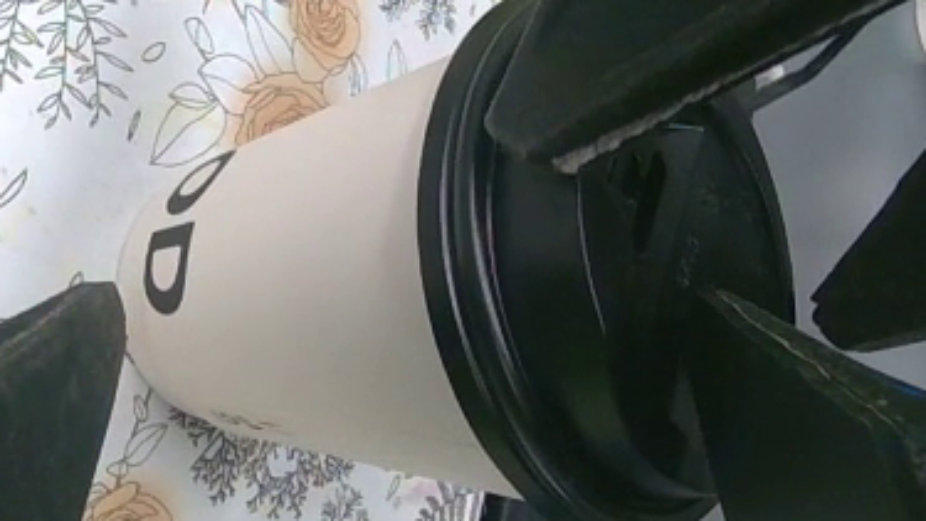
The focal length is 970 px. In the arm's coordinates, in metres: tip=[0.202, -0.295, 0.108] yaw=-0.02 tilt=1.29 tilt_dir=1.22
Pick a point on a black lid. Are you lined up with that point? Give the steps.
Black lid: pixel (561, 280)
Where the gripper would land, going straight down: (403, 308)
Offset right in the picture ≈ -0.001 m
Offset up in the picture ≈ 0.001 m
Picture right, in the arm's axes = (cos(yaw), sin(yaw)) = (cos(-0.02), sin(-0.02)) = (1.000, -0.020)
Picture up, in the arm's axes = (-sin(yaw), cos(yaw)) = (0.020, 1.000)
Move = offset right × picture right + offset up × picture up = -0.001 × (1.000, -0.020) + 0.001 × (0.020, 1.000) = (-0.001, 0.001) m
Goal = tip + move = (0.202, -0.295) + (-0.001, 0.001) = (0.201, -0.294) m
Length of the move = √((-0.001)² + 0.001²) = 0.001 m
Lined up (within 0.02 m)? 0.001 < 0.02, so yes
